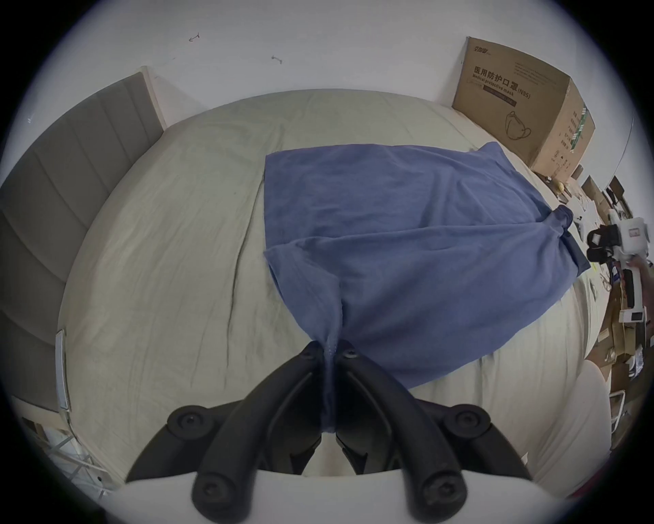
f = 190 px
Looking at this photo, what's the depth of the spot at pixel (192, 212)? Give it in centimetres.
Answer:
22.2 cm
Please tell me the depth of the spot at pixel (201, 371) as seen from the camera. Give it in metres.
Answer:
0.129 m
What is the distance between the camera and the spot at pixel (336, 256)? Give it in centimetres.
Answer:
17.8 cm
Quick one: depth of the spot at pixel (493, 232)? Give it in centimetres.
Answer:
19.6 cm
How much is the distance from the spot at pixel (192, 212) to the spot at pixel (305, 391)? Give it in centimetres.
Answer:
26.6 cm
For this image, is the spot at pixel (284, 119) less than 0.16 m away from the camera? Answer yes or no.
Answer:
No
